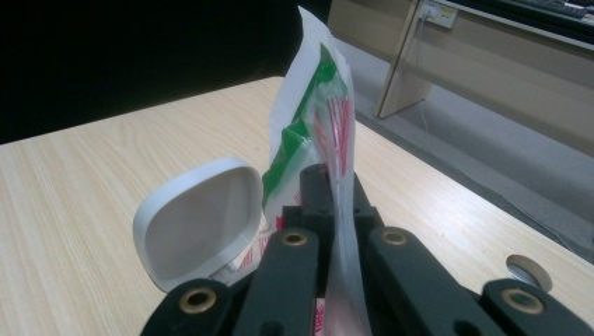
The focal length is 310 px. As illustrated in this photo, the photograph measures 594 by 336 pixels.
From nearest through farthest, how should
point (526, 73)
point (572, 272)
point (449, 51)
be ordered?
point (572, 272)
point (526, 73)
point (449, 51)

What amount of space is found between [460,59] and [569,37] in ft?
1.394

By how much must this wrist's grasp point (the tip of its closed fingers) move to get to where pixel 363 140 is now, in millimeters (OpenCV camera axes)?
(106, -53, 407)

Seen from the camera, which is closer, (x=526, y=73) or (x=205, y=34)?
(x=205, y=34)

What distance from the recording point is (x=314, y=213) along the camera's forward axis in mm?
81

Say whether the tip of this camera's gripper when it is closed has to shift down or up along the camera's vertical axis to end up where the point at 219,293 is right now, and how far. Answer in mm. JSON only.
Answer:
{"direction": "down", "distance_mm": 17}

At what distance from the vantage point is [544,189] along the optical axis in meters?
1.656

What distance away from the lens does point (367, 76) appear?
7.363 feet

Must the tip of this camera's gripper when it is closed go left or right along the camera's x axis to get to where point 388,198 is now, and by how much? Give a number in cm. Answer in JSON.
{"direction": "right", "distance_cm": 11.8}

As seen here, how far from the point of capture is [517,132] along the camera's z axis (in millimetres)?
2091

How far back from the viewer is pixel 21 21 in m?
0.414

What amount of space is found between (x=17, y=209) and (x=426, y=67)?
1754mm

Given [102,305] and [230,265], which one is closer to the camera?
[230,265]

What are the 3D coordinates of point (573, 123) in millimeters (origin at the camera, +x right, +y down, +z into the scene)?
(1192, -190, 1300)

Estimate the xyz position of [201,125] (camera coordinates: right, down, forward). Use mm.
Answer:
(-152, -68, 486)

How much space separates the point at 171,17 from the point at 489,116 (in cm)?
233.5

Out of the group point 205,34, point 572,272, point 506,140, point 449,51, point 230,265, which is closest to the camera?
point 230,265

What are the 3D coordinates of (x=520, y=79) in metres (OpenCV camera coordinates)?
(1.019, -0.405, 1.374)

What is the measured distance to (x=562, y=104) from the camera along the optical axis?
1.302 metres

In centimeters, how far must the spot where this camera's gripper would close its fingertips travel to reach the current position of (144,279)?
25.3

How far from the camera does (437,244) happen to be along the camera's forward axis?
37.0cm

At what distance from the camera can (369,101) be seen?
2.046m

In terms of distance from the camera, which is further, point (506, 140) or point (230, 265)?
point (506, 140)

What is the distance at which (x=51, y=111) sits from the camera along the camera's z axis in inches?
19.07

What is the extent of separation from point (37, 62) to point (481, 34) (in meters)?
1.627

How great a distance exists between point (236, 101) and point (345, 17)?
1.516 m

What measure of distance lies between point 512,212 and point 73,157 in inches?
68.98
